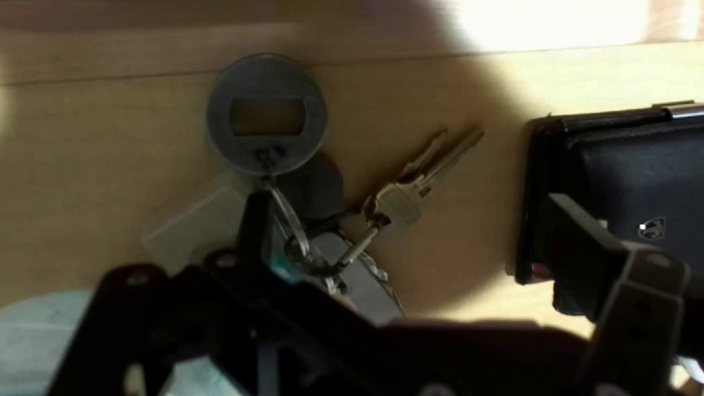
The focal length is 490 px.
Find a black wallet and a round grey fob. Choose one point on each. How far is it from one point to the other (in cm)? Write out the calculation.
Black wallet: at (642, 163), depth ≈ 20.1 cm
Round grey fob: at (266, 76), depth ≈ 18.3 cm
Offset in the image plane ≈ 15.5 cm
Depth offset = 20.1 - 18.3 = 1.8 cm
Straight-line distance = sqrt(offset in the image plane^2 + depth offset^2) = sqrt(15.5^2 + 1.8^2) = 15.6 cm
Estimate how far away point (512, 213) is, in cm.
22.5
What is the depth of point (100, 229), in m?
0.203
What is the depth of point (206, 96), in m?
0.187
